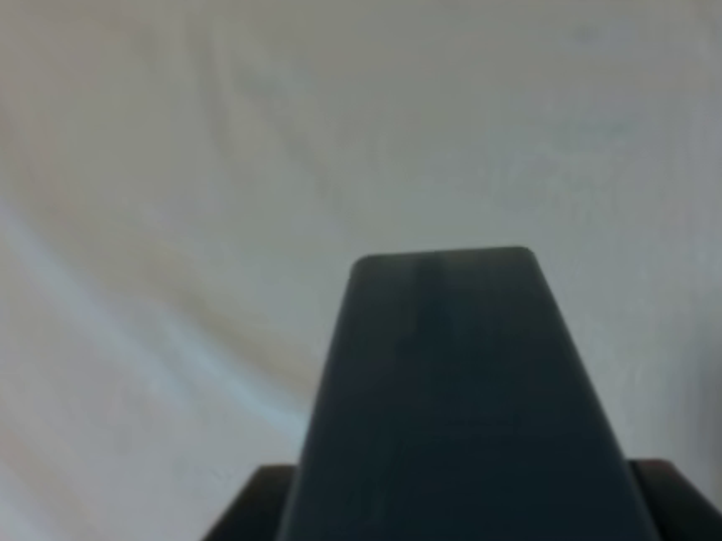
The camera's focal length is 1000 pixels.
1. How far away does pixel <706, 495> sit from the point where this was shot? Spell it out.
four inches
2. How far does pixel <689, 184> sit from pixel <127, 496>? Spell it out.
nine inches
3. Can you tell how far pixel <251, 107> is from the camera? Spell it out.
fifteen inches
4. What depth does the camera see pixel <689, 156> at? Spell it out.
fifteen inches
5. Would you say pixel <569, 262> lies more than 30 inches from where the camera is?
no
6. Camera distance of pixel <361, 174>? Spell it out.
fifteen inches
